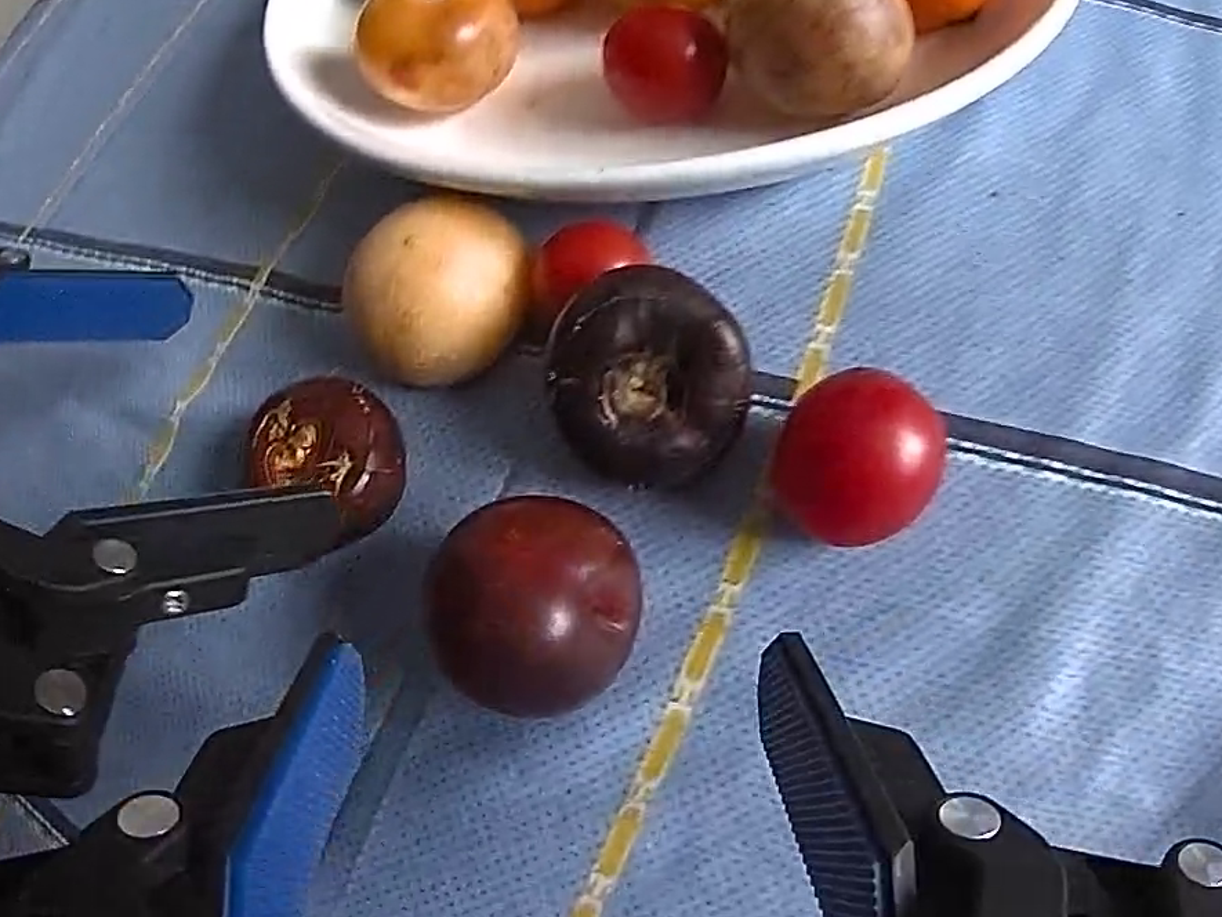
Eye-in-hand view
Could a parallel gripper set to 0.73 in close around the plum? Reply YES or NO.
NO

